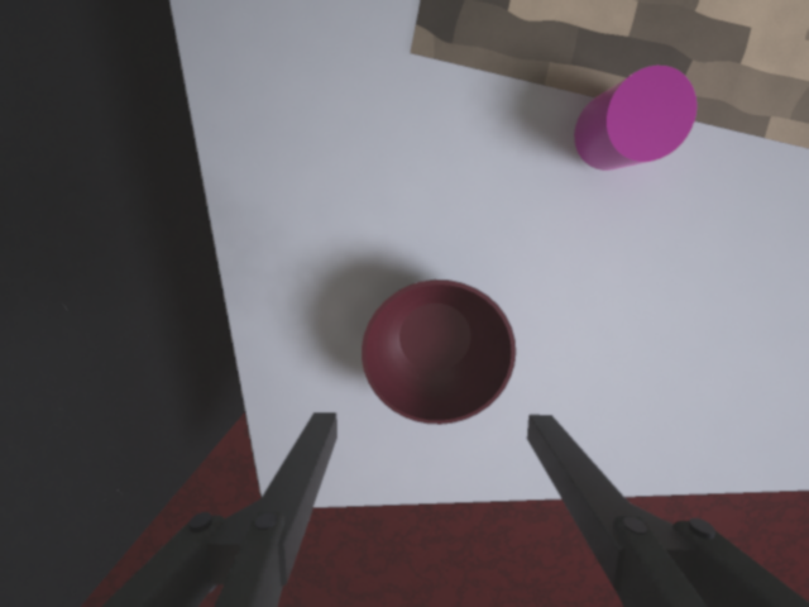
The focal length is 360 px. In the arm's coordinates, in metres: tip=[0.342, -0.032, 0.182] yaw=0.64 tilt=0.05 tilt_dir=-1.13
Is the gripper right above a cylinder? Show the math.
Cylinder: pixel (637, 119)
Spot straight below the gripper: (422, 327)
Gap right in the image ~ 0.112 m
Gap up in the image ~ 0.130 m
Image right, in the arm's axes = (cos(yaw), sin(yaw)) = (cos(0.64), sin(0.64)) = (0.802, 0.597)
Image up, in the arm's axes = (-sin(yaw), cos(yaw)) = (-0.597, 0.802)
Move = gap right * image right + gap up * image up = 0.112 * (0.802, 0.597) + 0.130 * (-0.597, 0.802) = (0.012, 0.171) m
New position = tip + move = (0.342, -0.032) + (0.012, 0.171) = (0.354, 0.139) m
Distance to move = sqrt(0.012**2 + 0.171**2) = 0.171 m
Lined up (within 0.02 m)? 0.171 >= 0.02, so no
